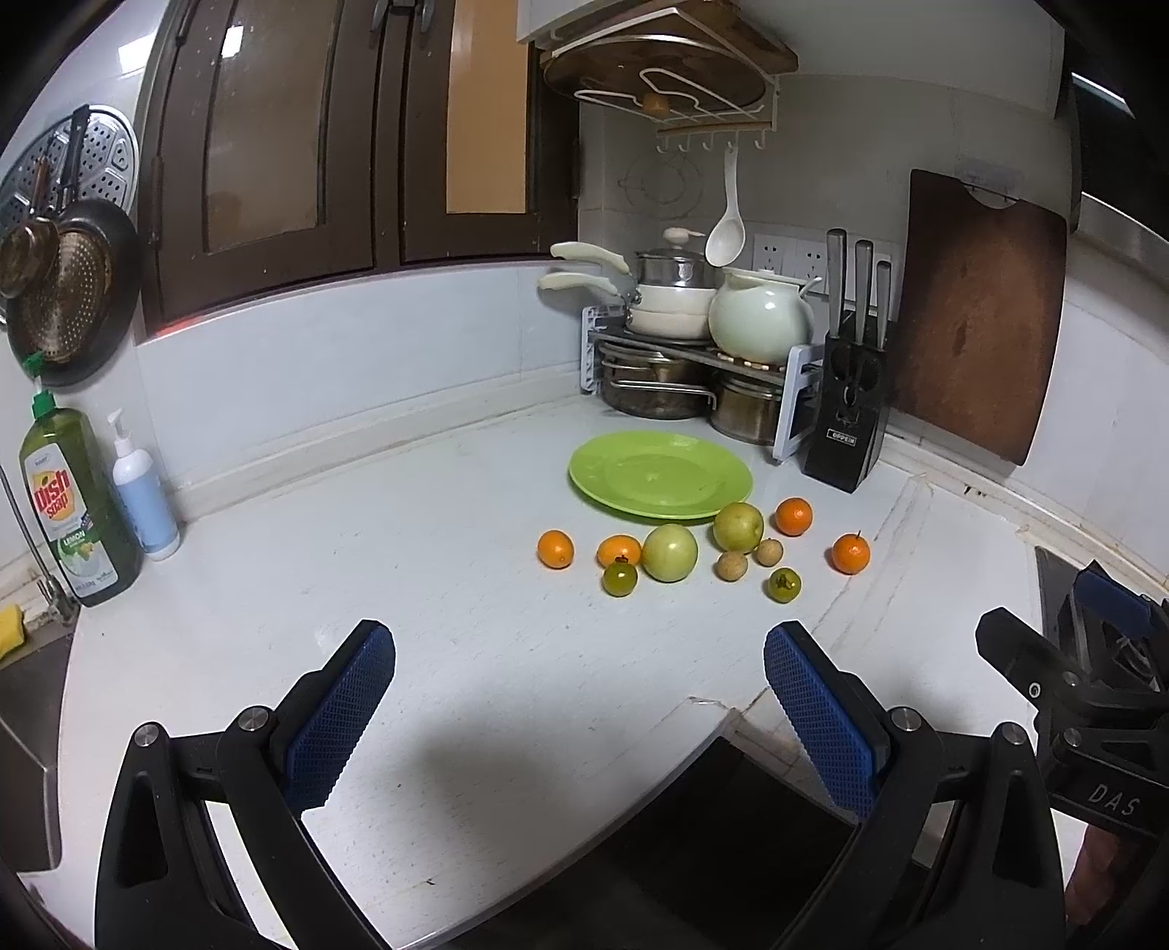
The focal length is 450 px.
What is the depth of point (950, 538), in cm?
42.8
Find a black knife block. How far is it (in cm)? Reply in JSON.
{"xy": [846, 440], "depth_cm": 51.3}
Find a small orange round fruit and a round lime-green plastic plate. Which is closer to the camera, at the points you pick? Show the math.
Small orange round fruit: pixel (554, 549), depth ≈ 39.1 cm
Round lime-green plastic plate: pixel (647, 473), depth ≈ 55.3 cm
Depths: 39.1 < 55.3
Closer: small orange round fruit
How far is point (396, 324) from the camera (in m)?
0.570
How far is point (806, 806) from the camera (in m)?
0.212
